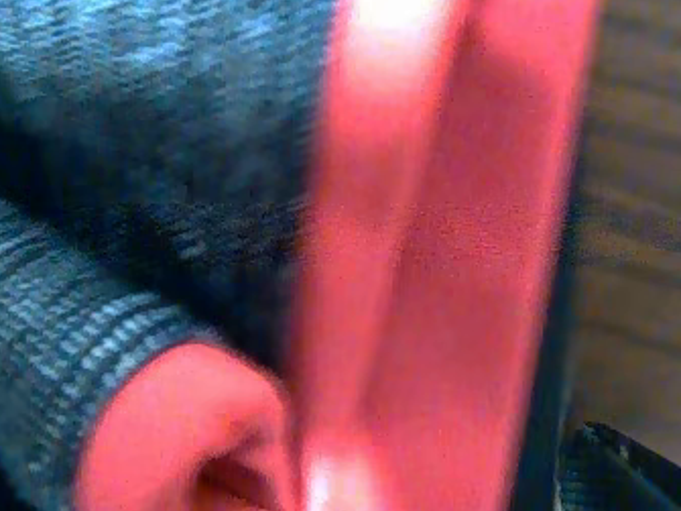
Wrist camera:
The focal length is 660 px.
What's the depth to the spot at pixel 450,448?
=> About 8.9 cm.
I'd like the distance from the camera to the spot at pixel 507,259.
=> Depth: 8.4 cm.
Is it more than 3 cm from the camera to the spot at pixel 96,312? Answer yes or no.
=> Yes.
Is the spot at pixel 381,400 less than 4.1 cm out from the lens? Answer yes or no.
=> No.
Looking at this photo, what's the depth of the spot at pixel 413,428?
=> About 8.9 cm from the camera.
